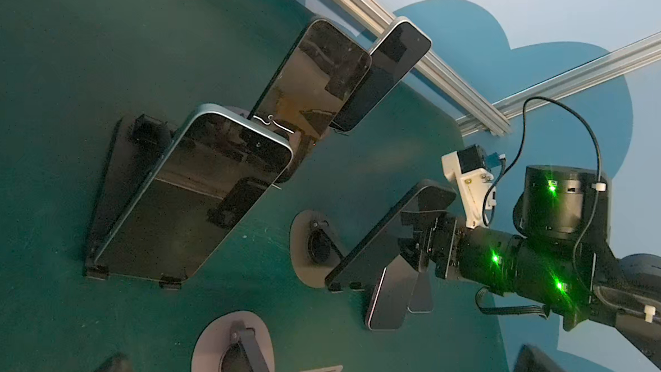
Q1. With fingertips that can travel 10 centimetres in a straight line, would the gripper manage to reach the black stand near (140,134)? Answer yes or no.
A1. No.

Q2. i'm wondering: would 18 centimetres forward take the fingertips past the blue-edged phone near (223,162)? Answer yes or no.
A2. Yes.

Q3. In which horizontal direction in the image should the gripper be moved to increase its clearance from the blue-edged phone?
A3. right

